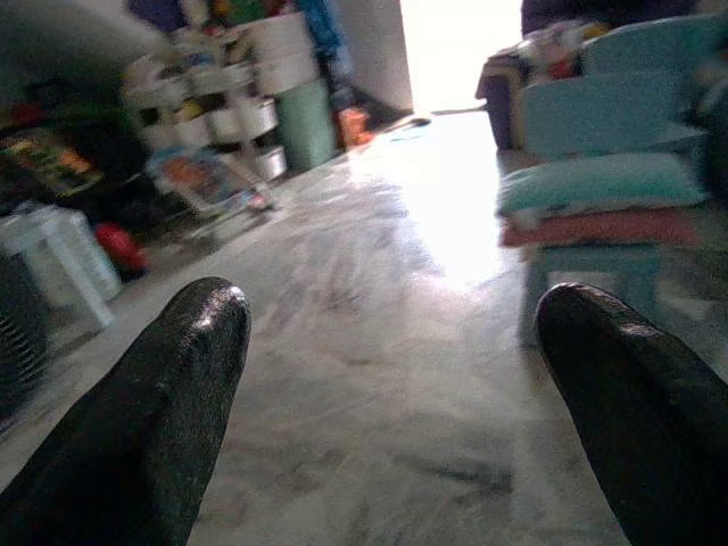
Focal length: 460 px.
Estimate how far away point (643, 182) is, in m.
1.052
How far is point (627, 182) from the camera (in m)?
1.064
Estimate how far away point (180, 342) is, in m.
0.073
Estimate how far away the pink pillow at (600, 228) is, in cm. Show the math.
Actual size ~ 6.8 cm
Opposite edges: (600, 213), (600, 242)
Size in pixels = 242 - 213 = 29 px
Depth = focal length * actual size / size in pixels = 460 * 6.8 / 29 = 107.9 cm
